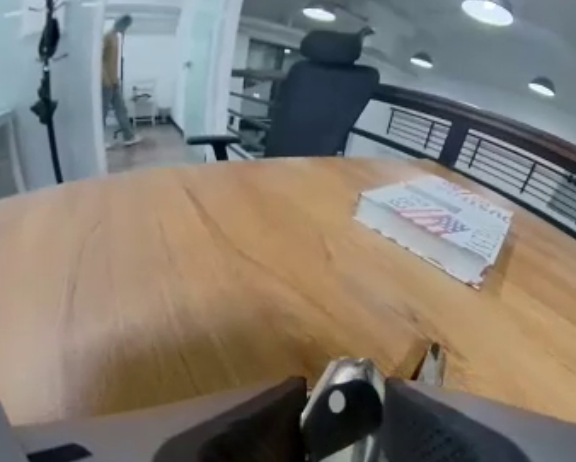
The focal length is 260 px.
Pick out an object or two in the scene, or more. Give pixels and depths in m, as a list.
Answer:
- metal clip [348, 415]: 0.084 m

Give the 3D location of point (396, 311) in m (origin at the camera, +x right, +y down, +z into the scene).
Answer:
(0.084, 0.064, 0.186)

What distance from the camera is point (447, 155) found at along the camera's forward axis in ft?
2.834

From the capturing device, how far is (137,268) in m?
0.207

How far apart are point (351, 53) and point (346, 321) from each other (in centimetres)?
103.5

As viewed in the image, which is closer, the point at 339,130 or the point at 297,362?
the point at 297,362

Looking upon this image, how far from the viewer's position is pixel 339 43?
900 millimetres

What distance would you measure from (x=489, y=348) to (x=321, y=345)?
0.137m

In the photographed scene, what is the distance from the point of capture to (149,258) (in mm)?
219

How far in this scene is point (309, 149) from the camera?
1.083 meters

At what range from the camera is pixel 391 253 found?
25.5cm

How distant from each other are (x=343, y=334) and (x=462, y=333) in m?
0.101

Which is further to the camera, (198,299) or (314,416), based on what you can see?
(198,299)

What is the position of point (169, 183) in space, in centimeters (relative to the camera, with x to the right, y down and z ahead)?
(-16.3, -6.6, 35.3)

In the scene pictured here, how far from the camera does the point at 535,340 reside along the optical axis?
0.154m

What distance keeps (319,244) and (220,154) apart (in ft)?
3.580

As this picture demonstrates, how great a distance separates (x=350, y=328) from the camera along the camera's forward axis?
171mm

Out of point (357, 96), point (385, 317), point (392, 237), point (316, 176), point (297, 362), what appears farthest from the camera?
point (357, 96)
